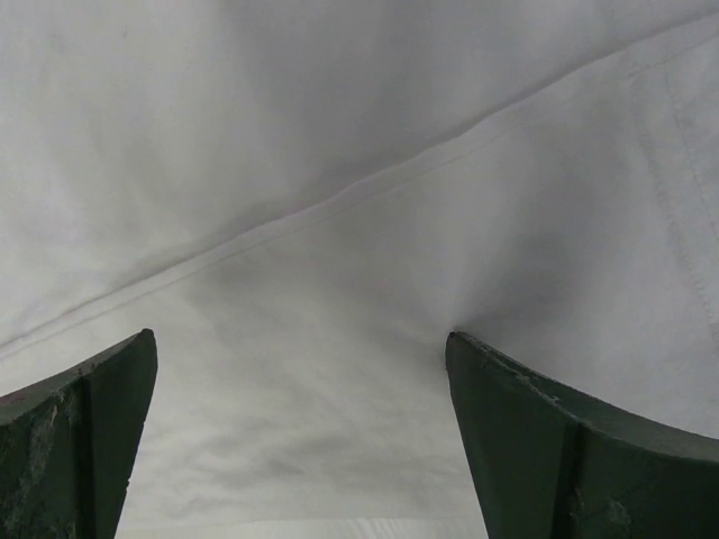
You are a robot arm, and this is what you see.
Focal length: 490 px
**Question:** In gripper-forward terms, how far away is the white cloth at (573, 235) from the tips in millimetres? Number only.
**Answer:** 8

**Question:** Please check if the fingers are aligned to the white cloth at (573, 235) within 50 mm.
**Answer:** no

